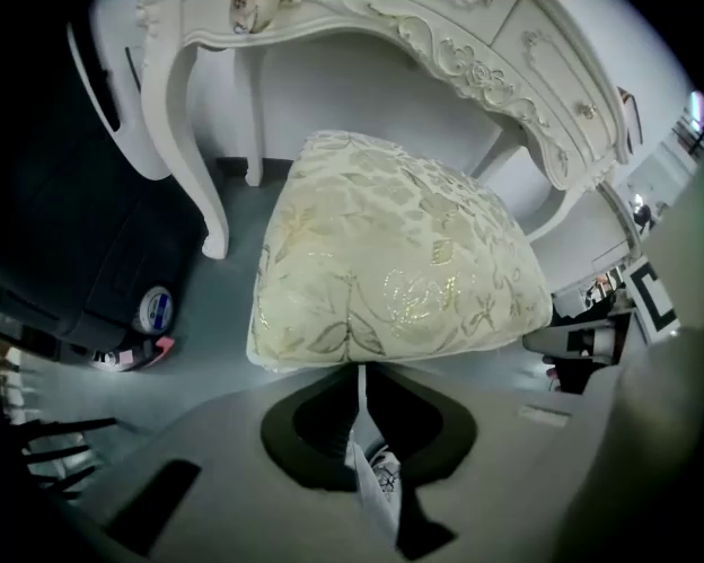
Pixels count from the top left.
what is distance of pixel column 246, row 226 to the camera 605 millimeters
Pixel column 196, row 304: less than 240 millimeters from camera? no
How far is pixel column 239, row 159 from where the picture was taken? 608 millimeters
